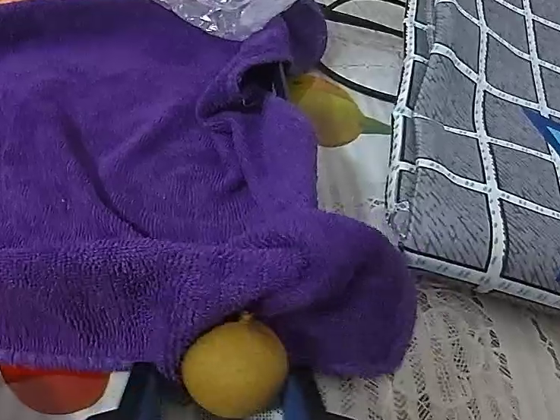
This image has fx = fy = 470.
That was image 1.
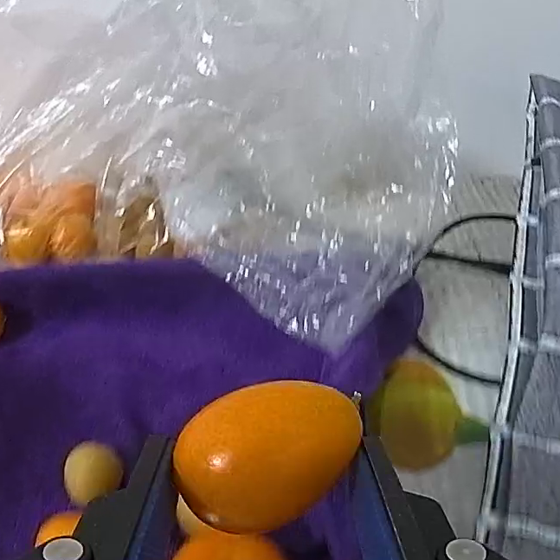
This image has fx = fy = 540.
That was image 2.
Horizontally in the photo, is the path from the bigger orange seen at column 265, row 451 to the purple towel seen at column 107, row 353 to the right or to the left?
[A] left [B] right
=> [A] left
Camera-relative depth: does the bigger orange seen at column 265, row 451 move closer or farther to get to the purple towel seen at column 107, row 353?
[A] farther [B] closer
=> [A] farther
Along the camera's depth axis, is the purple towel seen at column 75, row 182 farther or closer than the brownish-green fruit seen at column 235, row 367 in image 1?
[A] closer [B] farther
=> [B] farther
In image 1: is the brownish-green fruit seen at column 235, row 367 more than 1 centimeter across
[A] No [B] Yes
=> [B] Yes
